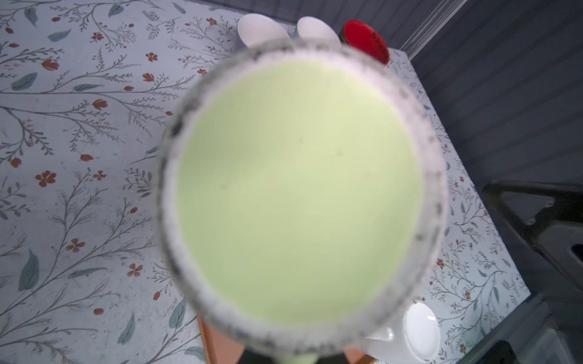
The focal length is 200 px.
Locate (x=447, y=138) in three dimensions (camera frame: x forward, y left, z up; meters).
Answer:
(0.585, -0.445, 0.118)

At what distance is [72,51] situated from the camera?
0.926ft

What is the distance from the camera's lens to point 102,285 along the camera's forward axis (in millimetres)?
213

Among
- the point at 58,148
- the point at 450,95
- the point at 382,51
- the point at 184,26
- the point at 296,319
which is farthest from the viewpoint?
the point at 450,95

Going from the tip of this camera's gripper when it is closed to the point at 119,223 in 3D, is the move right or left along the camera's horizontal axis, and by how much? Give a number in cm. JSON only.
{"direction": "left", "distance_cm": 19.9}

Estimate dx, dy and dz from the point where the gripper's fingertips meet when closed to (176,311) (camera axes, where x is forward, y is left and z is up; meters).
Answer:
(0.135, 0.129, -0.084)

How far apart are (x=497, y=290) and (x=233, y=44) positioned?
2.398 feet

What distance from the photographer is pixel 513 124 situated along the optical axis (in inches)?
19.47

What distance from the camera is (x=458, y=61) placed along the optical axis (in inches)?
22.79

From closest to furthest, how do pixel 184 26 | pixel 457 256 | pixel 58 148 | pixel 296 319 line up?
pixel 296 319 < pixel 58 148 < pixel 184 26 < pixel 457 256

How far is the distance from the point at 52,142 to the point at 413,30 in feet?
2.893

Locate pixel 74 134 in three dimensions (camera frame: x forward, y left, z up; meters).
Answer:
(0.251, 0.266, 0.055)

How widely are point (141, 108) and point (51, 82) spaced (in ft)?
0.325

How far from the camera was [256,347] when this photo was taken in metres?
0.058

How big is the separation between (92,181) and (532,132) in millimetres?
828

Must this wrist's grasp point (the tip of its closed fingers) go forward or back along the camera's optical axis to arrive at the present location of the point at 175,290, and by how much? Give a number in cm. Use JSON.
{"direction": "forward", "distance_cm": 14.1}

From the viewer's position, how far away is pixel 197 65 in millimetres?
353

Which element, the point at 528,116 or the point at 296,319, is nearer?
the point at 296,319

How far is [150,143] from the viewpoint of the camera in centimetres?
28.0

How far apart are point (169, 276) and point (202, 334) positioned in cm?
7.0

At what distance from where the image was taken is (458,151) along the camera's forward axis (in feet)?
1.952

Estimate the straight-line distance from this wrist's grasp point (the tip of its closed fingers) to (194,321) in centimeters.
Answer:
20.0

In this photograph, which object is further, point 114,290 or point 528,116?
point 528,116

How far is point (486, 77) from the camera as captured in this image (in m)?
0.532

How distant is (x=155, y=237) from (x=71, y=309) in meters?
0.088

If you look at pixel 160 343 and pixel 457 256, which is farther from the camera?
pixel 457 256

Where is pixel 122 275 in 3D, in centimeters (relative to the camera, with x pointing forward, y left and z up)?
(22.2, 18.5, -9.5)
